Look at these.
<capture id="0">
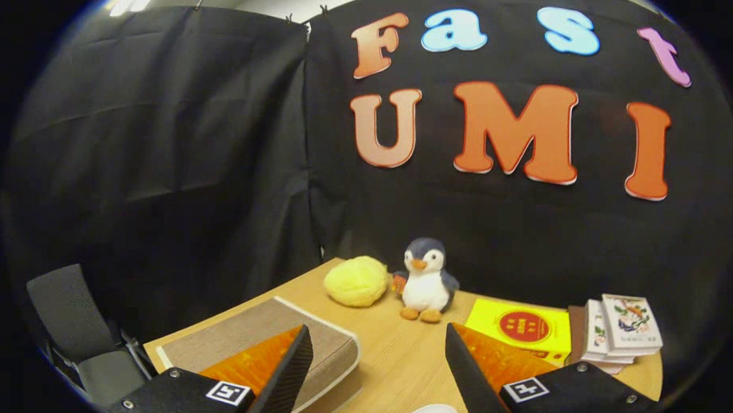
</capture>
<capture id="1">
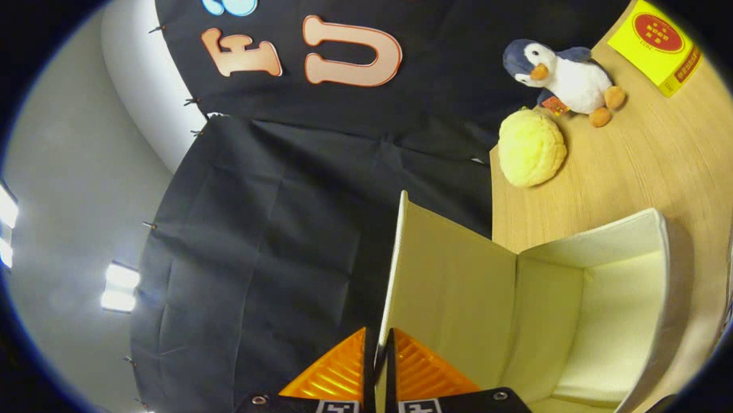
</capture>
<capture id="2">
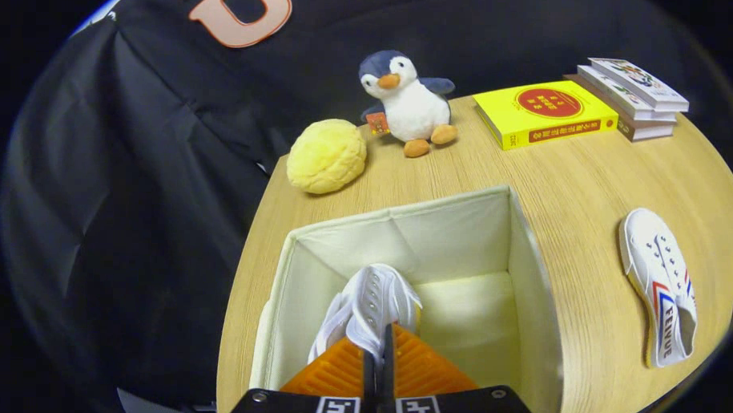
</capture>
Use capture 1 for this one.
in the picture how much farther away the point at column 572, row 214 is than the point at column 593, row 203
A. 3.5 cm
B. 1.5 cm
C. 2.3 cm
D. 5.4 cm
D

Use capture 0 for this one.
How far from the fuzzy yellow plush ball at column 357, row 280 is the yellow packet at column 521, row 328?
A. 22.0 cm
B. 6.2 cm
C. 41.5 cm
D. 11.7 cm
C

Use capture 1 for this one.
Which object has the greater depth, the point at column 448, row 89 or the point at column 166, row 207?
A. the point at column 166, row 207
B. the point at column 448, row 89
A

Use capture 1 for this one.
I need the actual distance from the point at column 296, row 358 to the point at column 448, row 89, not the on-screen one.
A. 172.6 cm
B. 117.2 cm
B

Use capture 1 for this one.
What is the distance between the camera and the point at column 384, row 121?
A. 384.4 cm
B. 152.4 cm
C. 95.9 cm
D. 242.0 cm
C

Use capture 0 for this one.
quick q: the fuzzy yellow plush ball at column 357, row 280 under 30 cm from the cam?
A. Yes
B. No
B

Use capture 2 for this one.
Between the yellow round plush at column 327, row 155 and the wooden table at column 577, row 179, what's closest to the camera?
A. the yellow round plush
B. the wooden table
B

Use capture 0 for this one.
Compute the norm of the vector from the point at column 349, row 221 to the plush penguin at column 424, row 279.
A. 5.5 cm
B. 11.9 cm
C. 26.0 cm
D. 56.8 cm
D

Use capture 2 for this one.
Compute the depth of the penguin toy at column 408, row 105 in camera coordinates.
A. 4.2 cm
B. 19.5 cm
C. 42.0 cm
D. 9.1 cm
C

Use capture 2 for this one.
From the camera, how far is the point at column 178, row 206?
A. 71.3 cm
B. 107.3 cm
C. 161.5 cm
A

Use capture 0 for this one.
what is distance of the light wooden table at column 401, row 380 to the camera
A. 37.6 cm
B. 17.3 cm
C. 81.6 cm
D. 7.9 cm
A

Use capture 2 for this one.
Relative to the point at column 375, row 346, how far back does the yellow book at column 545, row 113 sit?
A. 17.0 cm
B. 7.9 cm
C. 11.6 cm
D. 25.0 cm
D

